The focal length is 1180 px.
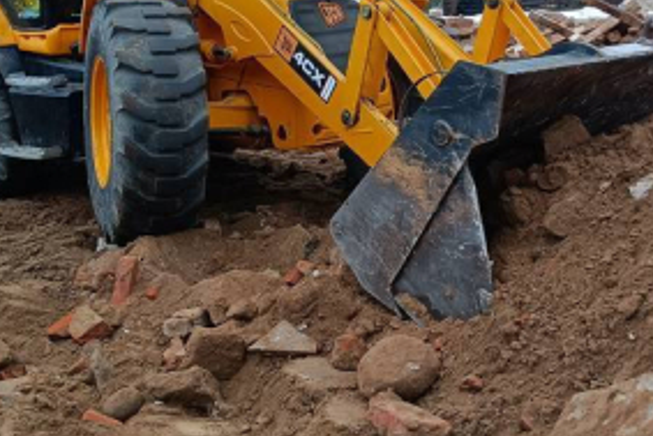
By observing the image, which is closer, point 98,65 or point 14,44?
point 98,65

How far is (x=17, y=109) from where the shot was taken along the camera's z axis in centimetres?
676

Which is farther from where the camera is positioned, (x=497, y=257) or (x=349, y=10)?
(x=349, y=10)

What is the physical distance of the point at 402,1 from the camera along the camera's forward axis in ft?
18.6

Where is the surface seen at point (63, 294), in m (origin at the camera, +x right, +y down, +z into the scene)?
(-1.23, 0.35, 5.54)

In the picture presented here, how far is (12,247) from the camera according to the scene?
6.35 meters

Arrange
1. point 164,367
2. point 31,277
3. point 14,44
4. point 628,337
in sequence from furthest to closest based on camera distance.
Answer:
point 14,44
point 31,277
point 164,367
point 628,337

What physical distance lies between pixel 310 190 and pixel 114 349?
109 inches

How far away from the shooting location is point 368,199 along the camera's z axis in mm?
4608

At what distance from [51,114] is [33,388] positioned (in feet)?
8.20

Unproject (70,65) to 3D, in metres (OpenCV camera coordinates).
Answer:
(-1.44, -0.86, 6.60)

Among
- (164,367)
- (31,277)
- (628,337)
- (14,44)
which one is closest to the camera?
(628,337)

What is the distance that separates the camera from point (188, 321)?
4798mm

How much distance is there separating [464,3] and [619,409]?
17.8 metres

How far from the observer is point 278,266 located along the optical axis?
18.0 ft

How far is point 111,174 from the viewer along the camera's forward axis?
5601 millimetres

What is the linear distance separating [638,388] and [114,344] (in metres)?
2.18

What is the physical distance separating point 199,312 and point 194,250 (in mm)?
856

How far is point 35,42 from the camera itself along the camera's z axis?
6.77m

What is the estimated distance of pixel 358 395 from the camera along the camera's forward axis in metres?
4.05

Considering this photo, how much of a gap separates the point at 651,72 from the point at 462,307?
1608 millimetres

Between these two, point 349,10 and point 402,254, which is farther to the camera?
point 349,10

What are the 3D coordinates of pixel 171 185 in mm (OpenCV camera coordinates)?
(-722, -152, 5515)
